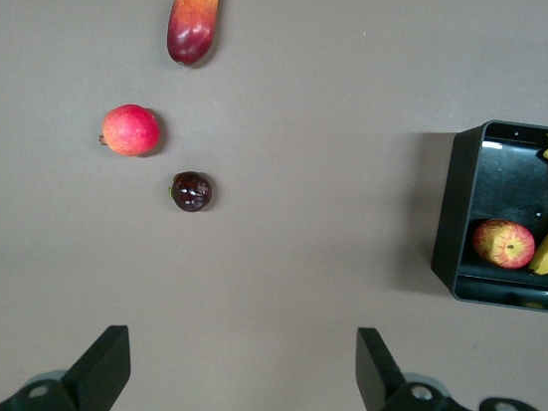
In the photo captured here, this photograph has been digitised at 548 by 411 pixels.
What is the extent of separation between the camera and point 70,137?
0.604 meters

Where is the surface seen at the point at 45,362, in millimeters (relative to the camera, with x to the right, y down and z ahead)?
(-395, 271, 654)

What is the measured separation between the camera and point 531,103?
58.3 centimetres

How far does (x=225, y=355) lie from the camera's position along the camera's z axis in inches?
25.40

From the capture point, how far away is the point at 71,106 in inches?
23.52

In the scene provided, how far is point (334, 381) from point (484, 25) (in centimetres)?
60.5

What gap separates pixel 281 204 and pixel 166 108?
0.234 m

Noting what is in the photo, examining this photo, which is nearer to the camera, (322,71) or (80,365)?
(80,365)

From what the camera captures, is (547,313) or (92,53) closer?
(92,53)

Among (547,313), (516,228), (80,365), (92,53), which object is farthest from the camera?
(547,313)

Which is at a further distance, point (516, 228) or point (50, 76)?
point (50, 76)

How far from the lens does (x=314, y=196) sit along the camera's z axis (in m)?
0.608

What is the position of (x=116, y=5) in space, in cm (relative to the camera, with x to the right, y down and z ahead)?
(-24.1, -30.6, 57.7)

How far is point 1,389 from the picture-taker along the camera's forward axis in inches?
26.06

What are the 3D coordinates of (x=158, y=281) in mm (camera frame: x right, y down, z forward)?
(-190, 124, 632)

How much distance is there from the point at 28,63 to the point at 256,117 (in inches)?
14.50

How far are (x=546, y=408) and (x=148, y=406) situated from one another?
0.666 m

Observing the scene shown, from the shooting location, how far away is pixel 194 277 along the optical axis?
62.9 cm

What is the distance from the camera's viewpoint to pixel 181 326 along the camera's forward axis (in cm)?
64.1

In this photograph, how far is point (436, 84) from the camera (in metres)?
0.583

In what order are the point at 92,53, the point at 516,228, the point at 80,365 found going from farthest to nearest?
the point at 92,53 > the point at 516,228 > the point at 80,365

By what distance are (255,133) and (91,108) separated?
26.1cm

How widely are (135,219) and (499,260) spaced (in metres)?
0.550
